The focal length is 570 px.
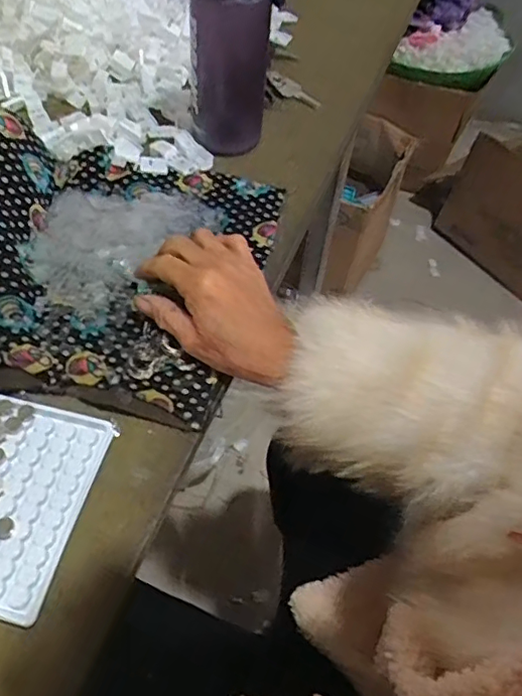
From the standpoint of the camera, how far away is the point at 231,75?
542 mm

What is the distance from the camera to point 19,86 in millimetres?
610

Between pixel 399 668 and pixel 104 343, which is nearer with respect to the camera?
pixel 399 668

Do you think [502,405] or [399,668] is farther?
[502,405]

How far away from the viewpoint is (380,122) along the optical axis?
4.244ft

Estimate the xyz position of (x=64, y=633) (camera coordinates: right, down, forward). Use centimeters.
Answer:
(-11.3, 16.4, 32.4)

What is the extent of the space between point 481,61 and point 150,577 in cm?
138.5

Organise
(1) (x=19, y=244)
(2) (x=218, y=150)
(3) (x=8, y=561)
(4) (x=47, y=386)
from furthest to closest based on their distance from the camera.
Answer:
(2) (x=218, y=150) → (1) (x=19, y=244) → (4) (x=47, y=386) → (3) (x=8, y=561)

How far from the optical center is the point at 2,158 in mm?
474

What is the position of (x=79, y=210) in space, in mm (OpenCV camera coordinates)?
(-167, -127, 511)

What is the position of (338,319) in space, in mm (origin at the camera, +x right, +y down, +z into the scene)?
(54, -20, 406)

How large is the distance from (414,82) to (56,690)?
144.7 cm

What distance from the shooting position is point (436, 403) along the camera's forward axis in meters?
0.375

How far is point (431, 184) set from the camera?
4.866 feet

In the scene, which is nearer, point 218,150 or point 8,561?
point 8,561

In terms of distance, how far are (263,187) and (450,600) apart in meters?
0.387

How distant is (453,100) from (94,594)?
1.377 meters

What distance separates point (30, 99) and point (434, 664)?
63.7 centimetres

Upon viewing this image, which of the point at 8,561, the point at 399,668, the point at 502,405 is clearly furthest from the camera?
the point at 502,405

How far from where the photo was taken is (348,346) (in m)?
0.386

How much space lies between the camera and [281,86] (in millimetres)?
671

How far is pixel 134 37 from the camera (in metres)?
0.650

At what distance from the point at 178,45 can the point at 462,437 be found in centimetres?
54.6
